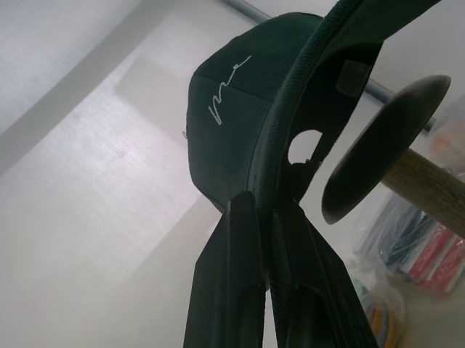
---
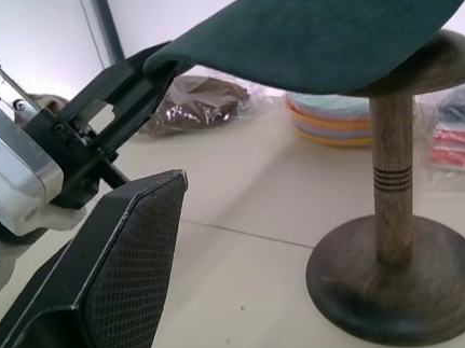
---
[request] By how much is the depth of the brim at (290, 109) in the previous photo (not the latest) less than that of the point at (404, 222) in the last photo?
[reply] 249 millimetres
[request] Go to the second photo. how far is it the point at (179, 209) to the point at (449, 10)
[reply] 177 millimetres
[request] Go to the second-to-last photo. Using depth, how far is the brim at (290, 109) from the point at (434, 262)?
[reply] 430 millimetres
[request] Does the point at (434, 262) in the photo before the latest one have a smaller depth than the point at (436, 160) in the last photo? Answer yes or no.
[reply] Yes
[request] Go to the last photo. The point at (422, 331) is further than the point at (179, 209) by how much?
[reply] 210 millimetres
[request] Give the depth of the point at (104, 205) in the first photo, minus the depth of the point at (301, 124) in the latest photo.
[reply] 103 millimetres
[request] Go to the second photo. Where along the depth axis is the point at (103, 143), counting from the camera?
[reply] 249 millimetres
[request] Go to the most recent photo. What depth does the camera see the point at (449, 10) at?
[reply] 198 millimetres
